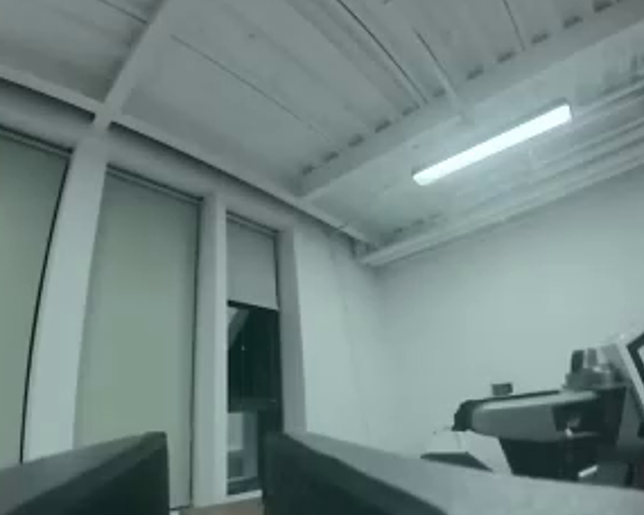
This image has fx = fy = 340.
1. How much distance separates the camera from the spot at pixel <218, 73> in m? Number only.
1.98
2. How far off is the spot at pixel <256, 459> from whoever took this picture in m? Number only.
2.57
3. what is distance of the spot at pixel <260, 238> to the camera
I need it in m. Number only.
3.16
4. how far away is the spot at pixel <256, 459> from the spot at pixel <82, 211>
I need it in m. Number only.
2.36
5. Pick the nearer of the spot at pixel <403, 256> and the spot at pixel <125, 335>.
spot at pixel <125, 335>
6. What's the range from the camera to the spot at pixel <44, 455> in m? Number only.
1.05
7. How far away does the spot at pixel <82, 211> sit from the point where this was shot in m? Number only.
1.61
